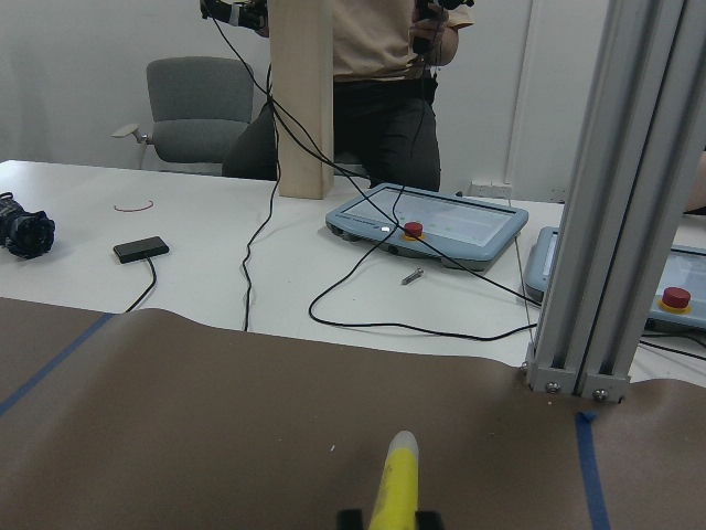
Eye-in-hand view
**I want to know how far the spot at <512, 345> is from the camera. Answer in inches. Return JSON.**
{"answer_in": 24.3}

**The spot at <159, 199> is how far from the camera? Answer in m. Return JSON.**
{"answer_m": 1.033}

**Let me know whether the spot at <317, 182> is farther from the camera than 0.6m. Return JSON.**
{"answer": true}

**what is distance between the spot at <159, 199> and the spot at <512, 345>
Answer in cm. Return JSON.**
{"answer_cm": 75.2}

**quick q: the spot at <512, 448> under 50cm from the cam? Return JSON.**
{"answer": true}

